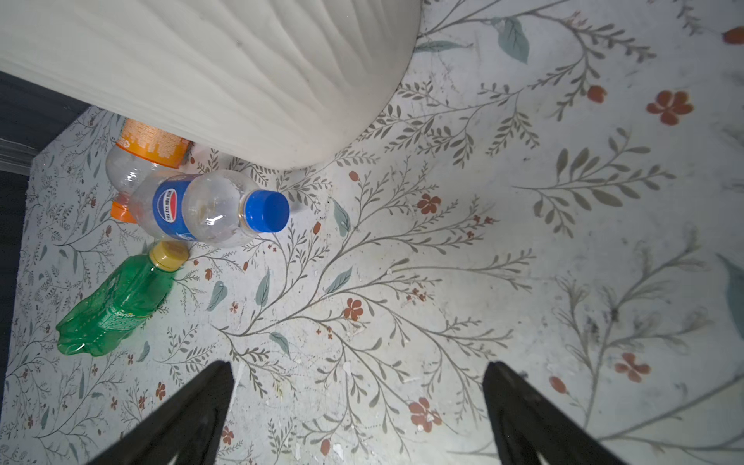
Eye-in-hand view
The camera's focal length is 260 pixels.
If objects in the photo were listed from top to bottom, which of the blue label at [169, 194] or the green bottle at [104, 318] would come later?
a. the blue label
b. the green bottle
b
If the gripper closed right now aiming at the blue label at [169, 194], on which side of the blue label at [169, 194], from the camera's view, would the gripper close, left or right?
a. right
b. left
a
